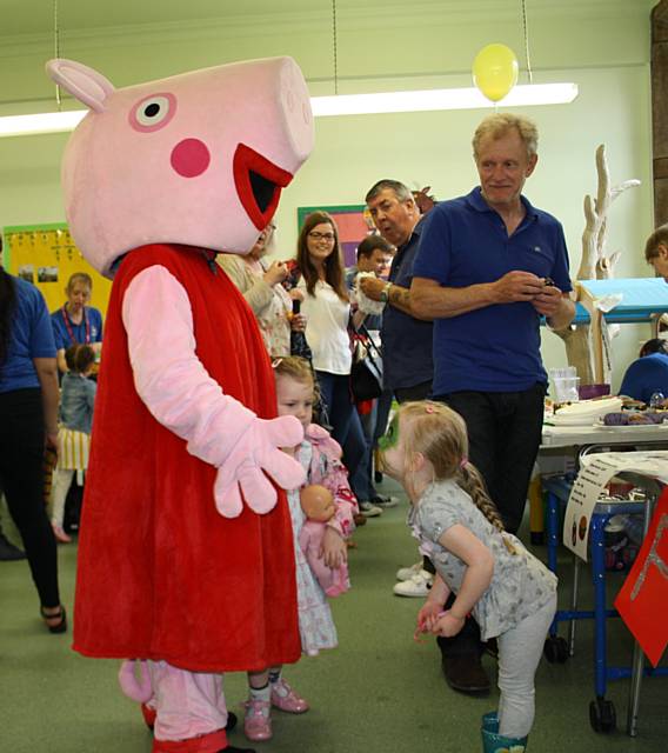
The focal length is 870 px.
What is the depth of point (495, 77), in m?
5.285
